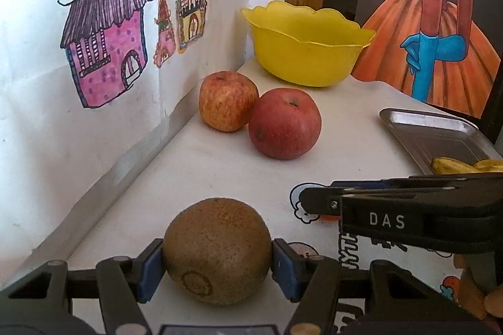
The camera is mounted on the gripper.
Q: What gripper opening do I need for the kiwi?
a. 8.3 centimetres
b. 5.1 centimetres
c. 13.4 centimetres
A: b
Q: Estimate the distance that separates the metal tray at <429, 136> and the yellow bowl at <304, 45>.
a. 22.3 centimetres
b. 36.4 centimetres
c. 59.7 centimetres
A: a
